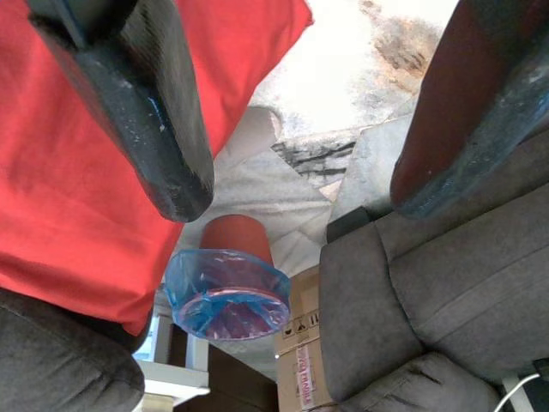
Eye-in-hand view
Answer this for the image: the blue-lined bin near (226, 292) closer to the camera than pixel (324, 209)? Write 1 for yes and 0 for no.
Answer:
1
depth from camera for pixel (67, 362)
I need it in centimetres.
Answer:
34
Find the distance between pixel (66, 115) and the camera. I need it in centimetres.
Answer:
34
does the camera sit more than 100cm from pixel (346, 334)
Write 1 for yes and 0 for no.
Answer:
0
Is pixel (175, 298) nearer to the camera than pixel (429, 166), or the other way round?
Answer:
pixel (429, 166)
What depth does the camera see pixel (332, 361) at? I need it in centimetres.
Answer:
76
